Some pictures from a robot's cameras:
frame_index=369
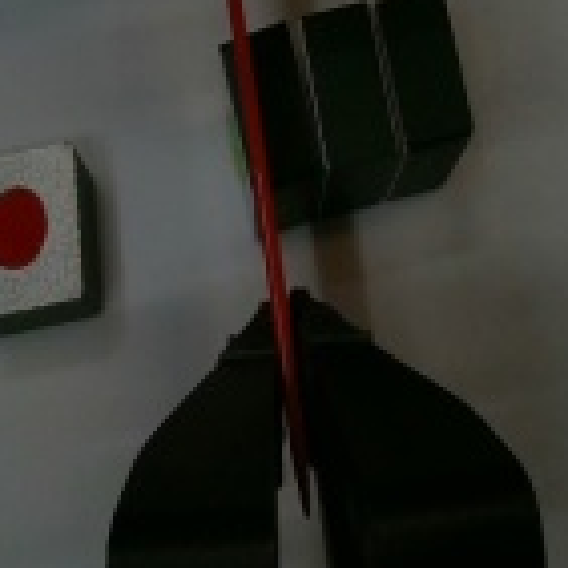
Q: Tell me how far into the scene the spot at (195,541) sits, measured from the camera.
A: Depth: 7.3 cm.
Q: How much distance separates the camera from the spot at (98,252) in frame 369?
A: That's 19.3 cm.
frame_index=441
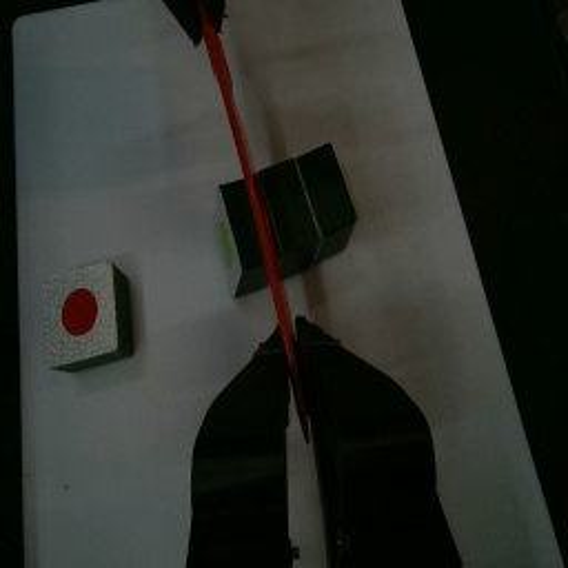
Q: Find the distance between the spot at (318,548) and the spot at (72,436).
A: 13.6 cm or so.
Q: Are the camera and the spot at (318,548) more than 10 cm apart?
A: Yep
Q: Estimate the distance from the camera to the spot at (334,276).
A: Around 19.7 cm.
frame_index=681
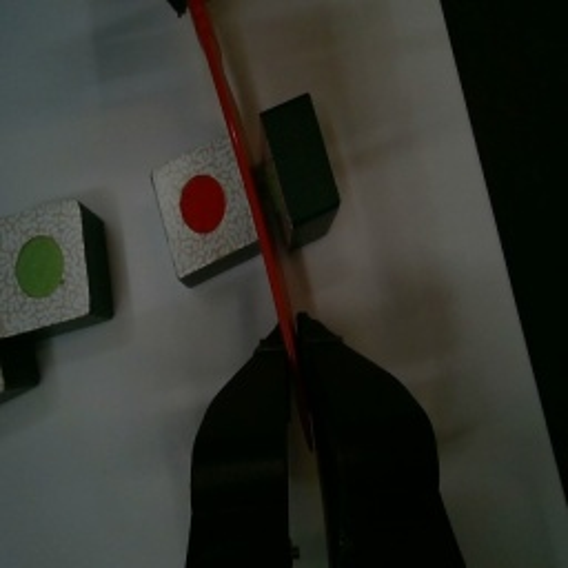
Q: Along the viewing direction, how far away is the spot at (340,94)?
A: 15.6 cm.
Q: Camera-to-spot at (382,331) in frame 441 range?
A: It's 19.0 cm away.
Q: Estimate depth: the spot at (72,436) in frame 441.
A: Roughly 18.0 cm.
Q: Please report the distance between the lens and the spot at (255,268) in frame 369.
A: Somewhere near 19.3 cm.
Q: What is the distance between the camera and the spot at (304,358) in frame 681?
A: 11.4 cm from the camera.
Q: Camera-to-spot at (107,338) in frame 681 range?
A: 14.4 cm, roughly.
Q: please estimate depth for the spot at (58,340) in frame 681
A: Its depth is about 14.5 cm.
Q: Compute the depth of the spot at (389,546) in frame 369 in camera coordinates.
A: Roughly 7.4 cm.
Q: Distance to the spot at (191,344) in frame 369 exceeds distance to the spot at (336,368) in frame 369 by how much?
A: Depth difference is 8.5 cm.
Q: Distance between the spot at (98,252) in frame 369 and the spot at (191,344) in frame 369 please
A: I'd say 3.7 cm.
